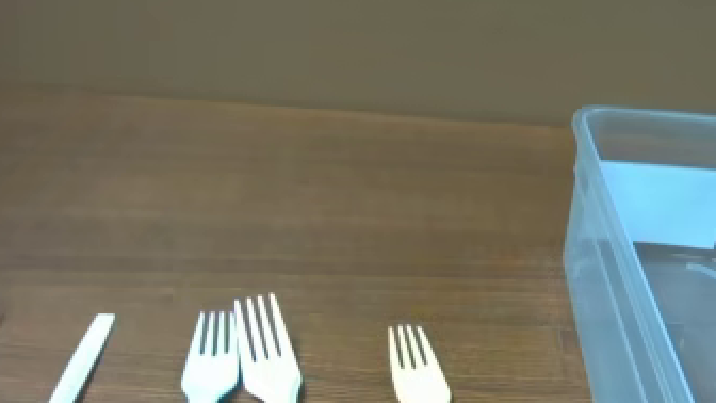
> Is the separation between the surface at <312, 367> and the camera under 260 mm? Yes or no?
no
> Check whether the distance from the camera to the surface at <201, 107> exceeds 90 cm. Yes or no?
no
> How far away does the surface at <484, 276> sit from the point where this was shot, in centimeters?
41.8 cm
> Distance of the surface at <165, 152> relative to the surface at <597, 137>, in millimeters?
327 mm
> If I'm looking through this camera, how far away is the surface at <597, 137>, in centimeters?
39.4 cm
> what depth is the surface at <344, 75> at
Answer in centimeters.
61.5 cm
